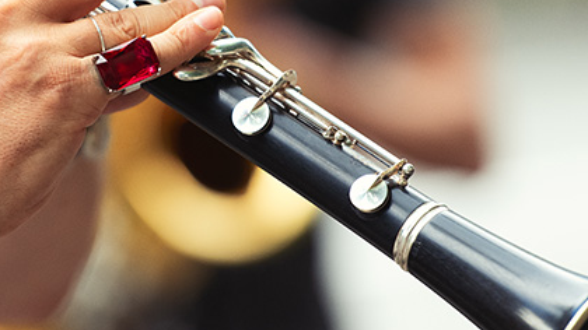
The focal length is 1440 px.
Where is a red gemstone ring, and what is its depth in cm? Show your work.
Pixel: (128, 66)
Opposite edges: (100, 76), (156, 55)
Size in pixels = √((156 − 100)² + (76 − 55)²) = 60 px
True size ≈ 2.1 cm
Distance from the camera = focal length × true size / size in pixels = 1440 × 2.1 / 60 = 50.4 cm
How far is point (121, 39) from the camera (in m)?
0.511
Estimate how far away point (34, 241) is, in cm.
64.7
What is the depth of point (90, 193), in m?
0.658
